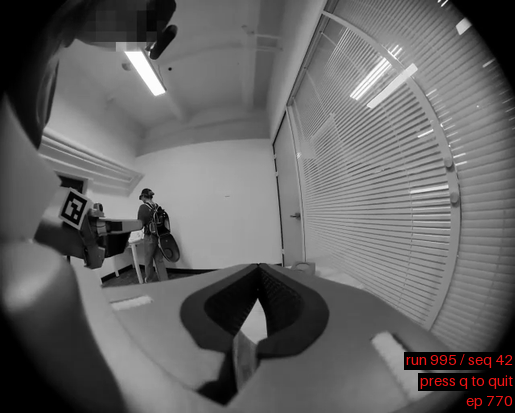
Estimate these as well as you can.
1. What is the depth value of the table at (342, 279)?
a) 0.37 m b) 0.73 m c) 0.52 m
c
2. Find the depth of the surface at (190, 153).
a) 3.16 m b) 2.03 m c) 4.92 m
b
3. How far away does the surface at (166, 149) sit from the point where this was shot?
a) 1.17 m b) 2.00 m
b
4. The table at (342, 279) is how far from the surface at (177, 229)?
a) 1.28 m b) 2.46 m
b
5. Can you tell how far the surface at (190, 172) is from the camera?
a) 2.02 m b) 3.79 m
a
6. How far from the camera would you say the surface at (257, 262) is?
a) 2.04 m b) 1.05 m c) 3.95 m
a
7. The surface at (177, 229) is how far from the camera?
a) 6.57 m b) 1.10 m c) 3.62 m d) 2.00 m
d
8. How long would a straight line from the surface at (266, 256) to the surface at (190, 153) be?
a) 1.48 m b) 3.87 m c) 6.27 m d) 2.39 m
d
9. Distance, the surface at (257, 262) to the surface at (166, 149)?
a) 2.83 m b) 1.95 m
a
